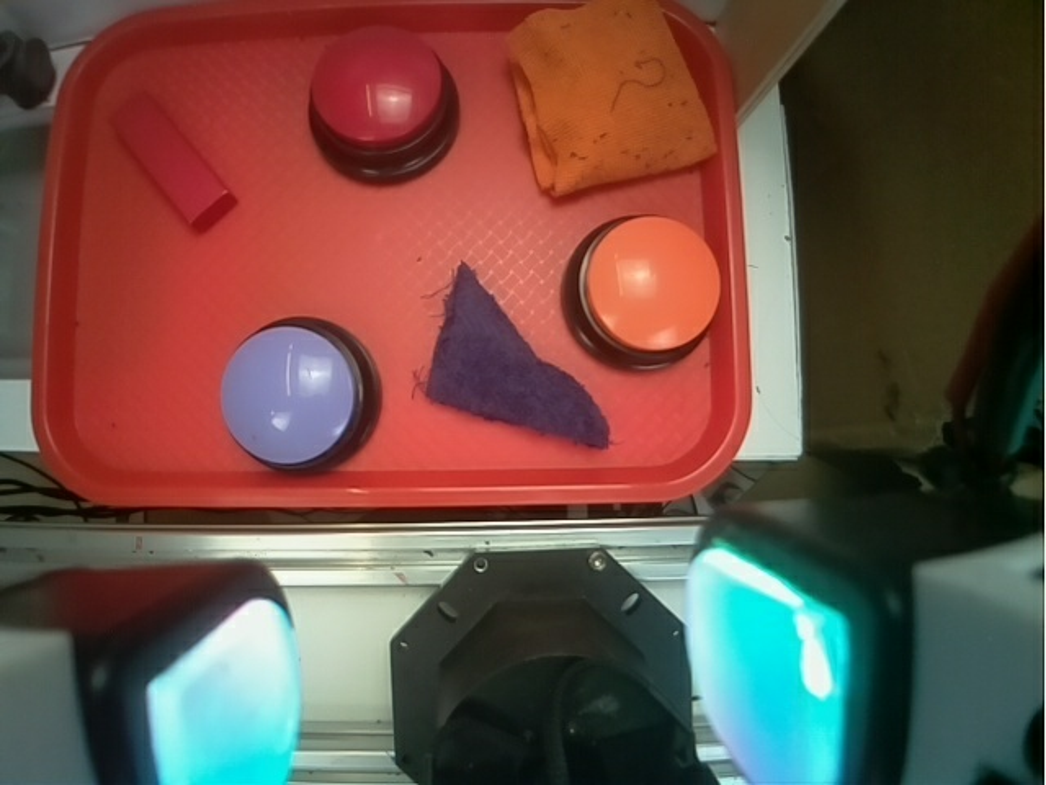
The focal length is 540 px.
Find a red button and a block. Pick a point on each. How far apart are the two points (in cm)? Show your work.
Red button: pixel (384, 98), depth: about 27.3 cm
Block: pixel (172, 159), depth: about 29.4 cm
Gap in the image plane: about 12.8 cm
Depth gap = 29.4 - 27.3 = 2.1 cm
Total distance = sqrt(gap in the image plane^2 + depth gap^2) = sqrt(12.8^2 + 2.1^2) = 13.0 cm
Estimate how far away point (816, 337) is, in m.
0.32
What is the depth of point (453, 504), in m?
0.29
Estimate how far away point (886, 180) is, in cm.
28.2
